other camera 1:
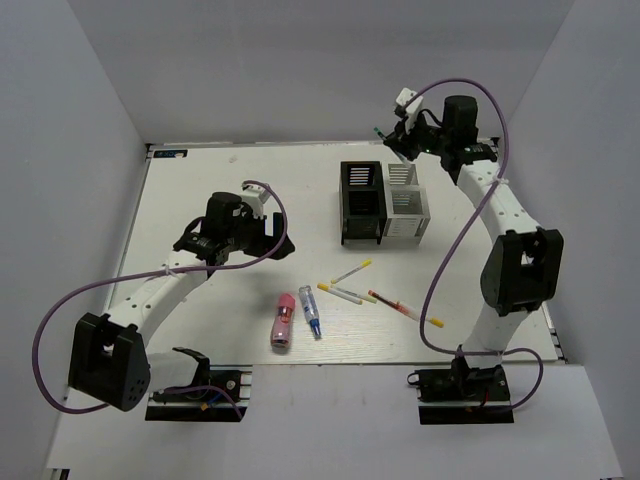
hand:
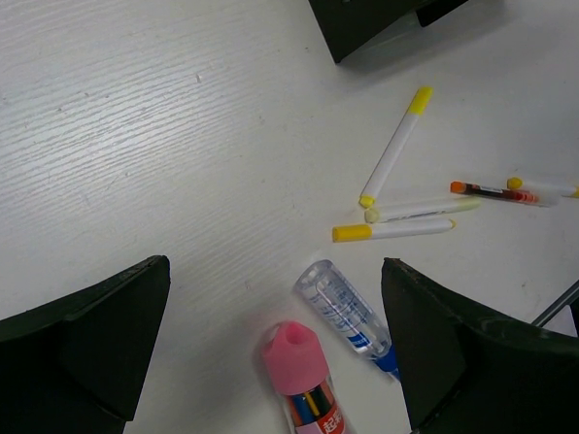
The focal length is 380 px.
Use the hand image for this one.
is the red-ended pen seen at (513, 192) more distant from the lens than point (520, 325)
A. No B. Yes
B.
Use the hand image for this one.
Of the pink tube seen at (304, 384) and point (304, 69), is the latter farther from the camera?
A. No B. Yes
B.
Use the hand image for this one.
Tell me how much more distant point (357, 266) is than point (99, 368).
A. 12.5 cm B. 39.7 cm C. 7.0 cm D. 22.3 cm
D.
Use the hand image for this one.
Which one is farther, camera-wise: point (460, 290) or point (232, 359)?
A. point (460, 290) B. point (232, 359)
A.
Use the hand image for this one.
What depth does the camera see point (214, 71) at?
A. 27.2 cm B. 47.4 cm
A.
